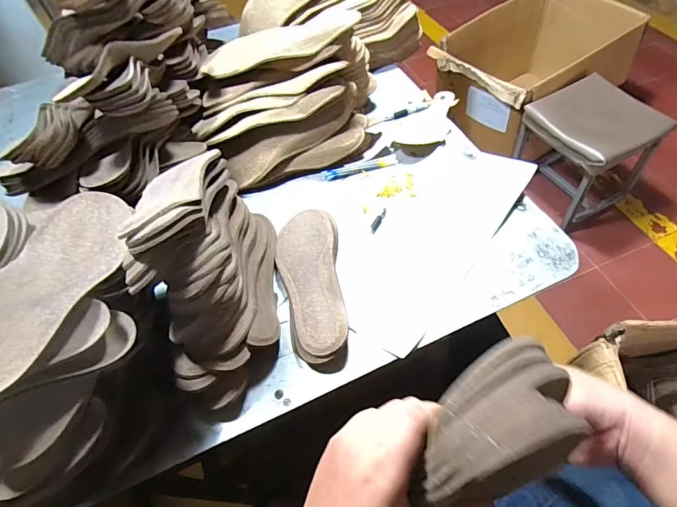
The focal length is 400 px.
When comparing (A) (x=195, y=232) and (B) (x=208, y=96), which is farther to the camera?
(B) (x=208, y=96)

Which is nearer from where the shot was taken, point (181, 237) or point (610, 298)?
point (181, 237)

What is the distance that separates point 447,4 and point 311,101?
1.957 metres

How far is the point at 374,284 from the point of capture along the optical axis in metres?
0.560

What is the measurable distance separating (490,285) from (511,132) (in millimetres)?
753

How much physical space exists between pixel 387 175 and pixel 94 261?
0.442 metres

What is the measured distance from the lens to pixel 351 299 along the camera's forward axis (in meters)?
0.544

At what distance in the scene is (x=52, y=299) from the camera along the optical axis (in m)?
0.368

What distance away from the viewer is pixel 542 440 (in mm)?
229

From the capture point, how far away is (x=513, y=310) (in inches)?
39.79

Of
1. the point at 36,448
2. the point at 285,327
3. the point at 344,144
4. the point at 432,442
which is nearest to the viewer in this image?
the point at 432,442

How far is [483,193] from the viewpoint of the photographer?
24.43 inches

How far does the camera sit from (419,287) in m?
0.553

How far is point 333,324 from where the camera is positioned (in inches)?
19.32

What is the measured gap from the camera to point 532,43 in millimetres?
1427

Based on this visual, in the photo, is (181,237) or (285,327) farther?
(285,327)

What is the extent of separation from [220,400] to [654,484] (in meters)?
0.428

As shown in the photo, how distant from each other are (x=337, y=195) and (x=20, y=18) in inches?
52.71

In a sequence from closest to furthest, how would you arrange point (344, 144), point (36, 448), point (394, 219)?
point (36, 448), point (394, 219), point (344, 144)

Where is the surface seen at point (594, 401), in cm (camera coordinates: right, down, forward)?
(23.4, 13.6, 34.1)

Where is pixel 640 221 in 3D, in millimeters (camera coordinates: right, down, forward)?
(895, -93, 1090)

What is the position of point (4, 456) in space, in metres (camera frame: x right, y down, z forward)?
(-0.262, 0.161, 0.342)

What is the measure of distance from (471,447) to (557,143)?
93.2 centimetres
